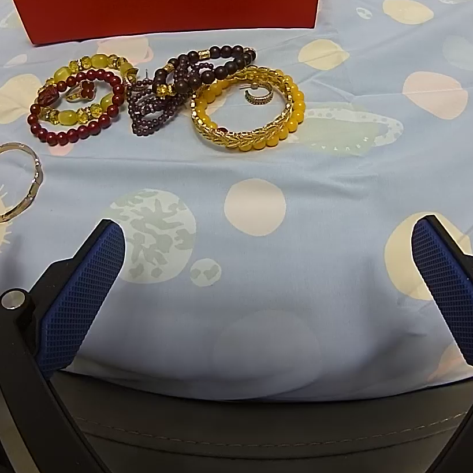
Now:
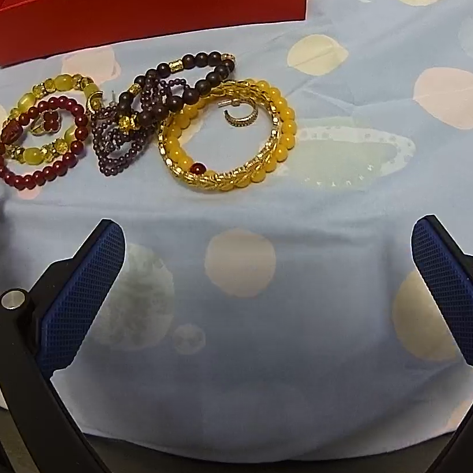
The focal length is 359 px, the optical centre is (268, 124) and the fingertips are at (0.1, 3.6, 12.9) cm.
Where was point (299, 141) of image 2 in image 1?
[307, 118]
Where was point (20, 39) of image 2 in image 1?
[58, 22]
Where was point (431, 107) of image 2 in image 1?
[417, 100]
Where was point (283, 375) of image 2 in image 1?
[289, 305]
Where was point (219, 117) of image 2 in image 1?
[240, 96]
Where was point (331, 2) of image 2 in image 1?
[337, 16]
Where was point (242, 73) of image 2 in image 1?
[261, 64]
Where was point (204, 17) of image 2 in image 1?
[226, 19]
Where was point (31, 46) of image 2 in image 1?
[67, 29]
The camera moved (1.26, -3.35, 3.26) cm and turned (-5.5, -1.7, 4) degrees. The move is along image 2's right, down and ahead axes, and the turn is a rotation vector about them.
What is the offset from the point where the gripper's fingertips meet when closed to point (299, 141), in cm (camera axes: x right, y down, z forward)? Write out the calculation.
In image 1: (307, 118)
Lens distortion: small
Without the rotation = (307, 118) rotated by (5.5, 1.7, -4) degrees = (316, 80)
Disparity in y = 80 - 141 = -61 px
Pixels from centre = 80 - 124 = -44 px
Depth = (focal length * move down - pixels from centre * move ahead) / disparity = (359 * (-3.35) - (-44) * 3.26) / (-61) = (-1202.65 - (-143.44)) / (-61) = -1059.21 / (-61) = 17.4 cm
Right of the camera = (x - centre x) * depth / focal length = (299 - 268) * 17.4 / 359 = 1.5 cm
Down from the camera = (y - centre y) * depth / focal length = (141 - 124) * 17.4 / 359 = 0.8 cm
From the fingertips = (right, down, depth) - fingertips = (1.5, 0.8, 17.4) - (0.1, 3.6, 12.9) = (1.4, -2.8, 4.5) cm
If I closed now, would that point be between the fingertips? no
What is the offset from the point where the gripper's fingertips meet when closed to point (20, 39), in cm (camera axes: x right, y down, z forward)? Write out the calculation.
In image 1: (58, 22)
Lens distortion: too large to triangulate
Depth: about 20.4 cm
Right of the camera: about -17.5 cm
Down from the camera: about -6.0 cm
From the fingertips = (right, down, depth) - fingertips = (-17.5, -6.0, 20.4) - (0.1, 3.6, 12.9) = (-17.6, -9.6, 7.5) cm
If I closed now, would that point be between the fingertips? no
